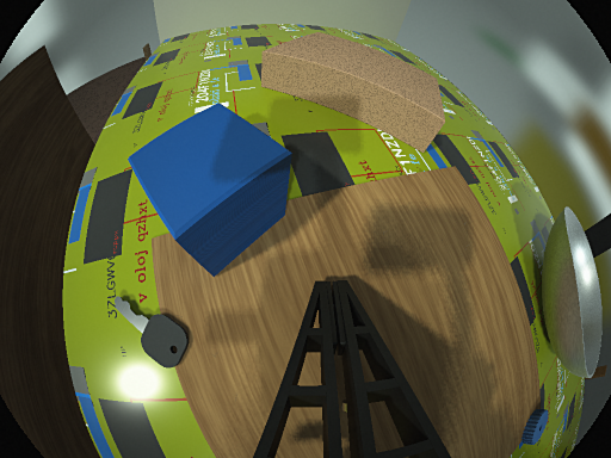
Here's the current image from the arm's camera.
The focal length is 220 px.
Input: In order to align with the box at column 358, row 85, should the arm translate left or right?
Output: right
Input: In order to align with the key at column 156, row 334, should the arm translate left or right?
Output: left
Input: In order to align with point column 252, row 116, should the arm translate left or right?
Output: left
Input: In order to align with the cube at column 215, row 184, should the arm translate left or right?
Output: left
Input: In order to align with point column 388, row 96, should the arm translate left or right?
Output: right
